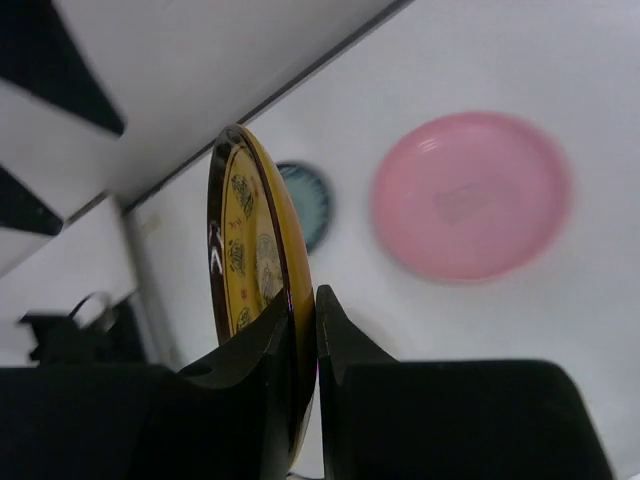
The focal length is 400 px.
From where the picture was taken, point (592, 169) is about 0.397 m away.
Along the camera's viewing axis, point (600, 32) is 0.448 m out.
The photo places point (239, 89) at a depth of 0.639 m.
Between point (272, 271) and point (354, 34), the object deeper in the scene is point (354, 34).
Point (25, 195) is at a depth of 0.184 m.
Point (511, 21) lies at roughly 0.497 m from the camera.
